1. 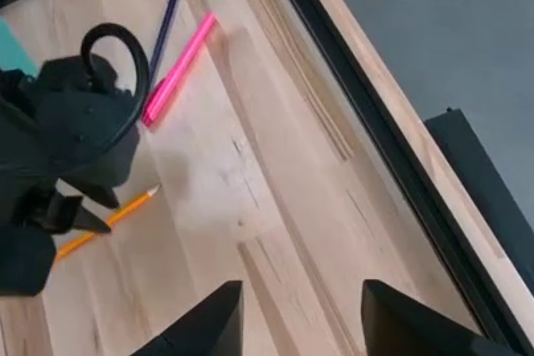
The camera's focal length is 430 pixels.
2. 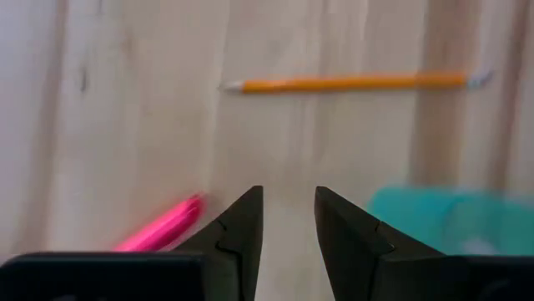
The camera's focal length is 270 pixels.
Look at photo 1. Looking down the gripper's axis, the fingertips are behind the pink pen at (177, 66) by 360 mm.
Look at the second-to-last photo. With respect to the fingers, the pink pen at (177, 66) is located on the left.
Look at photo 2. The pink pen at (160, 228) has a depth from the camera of 155 mm.
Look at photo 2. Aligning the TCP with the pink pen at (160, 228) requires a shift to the left.
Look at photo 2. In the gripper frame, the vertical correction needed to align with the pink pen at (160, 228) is 38 mm down.
